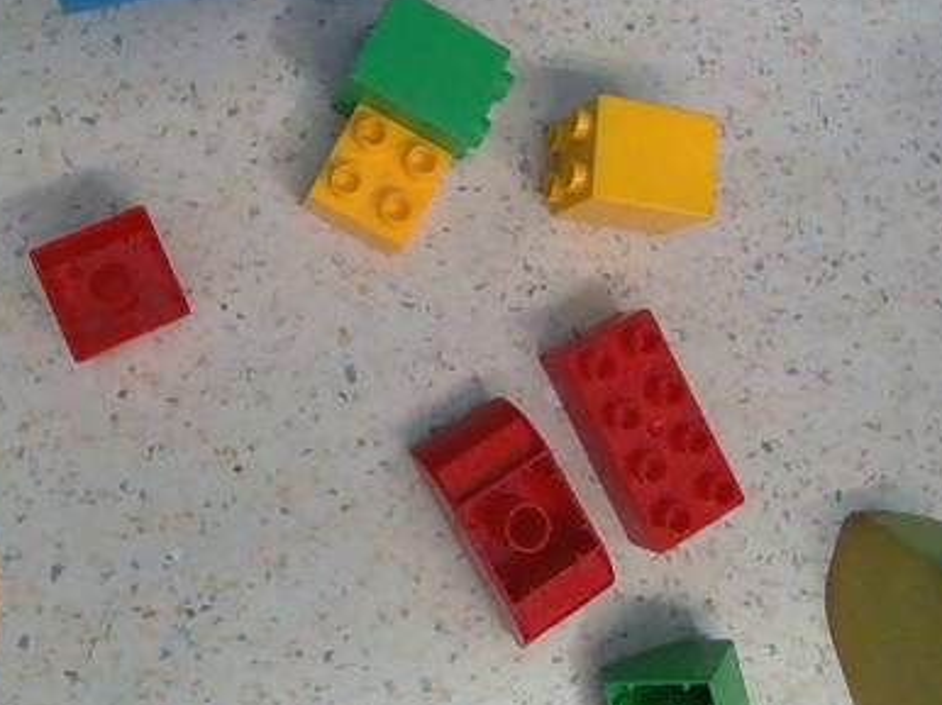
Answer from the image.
Operator: If you covered the left half of this photo with your hand, would most of the small red square lego seen at <108, 276> still be visible? Answer in JSON.
Robot: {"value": "no"}
Operator: In which direction, leftward or rightward from the camera, would a sideways sweep of the green lego seen at <433, 74> bring it into contact with the small red square lego seen at <108, 276>? Answer in JSON.
Robot: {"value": "leftward"}
